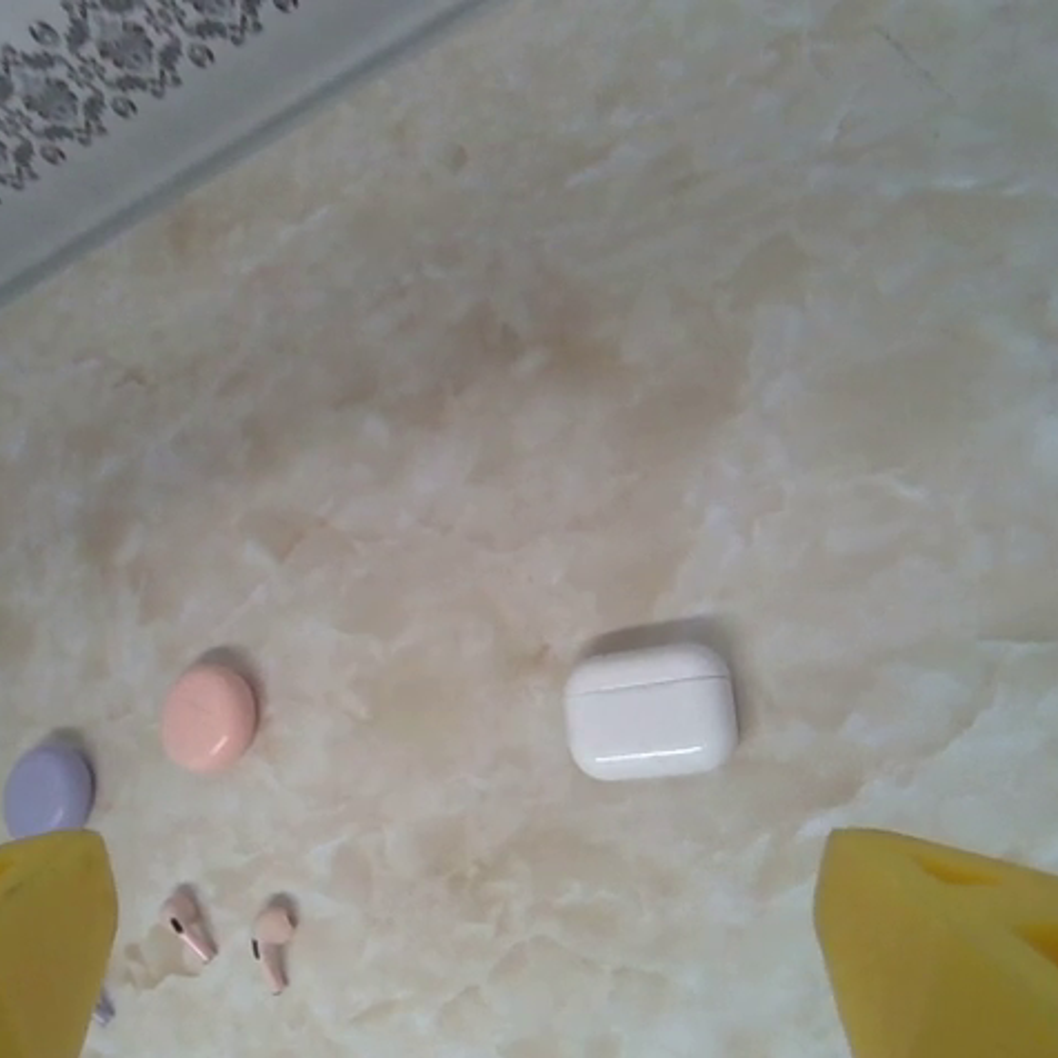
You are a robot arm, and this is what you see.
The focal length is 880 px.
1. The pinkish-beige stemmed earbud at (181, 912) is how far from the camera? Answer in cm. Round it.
I'd estimate 38 cm.
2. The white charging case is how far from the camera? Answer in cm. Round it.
I'd estimate 30 cm.
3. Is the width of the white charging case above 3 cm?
yep
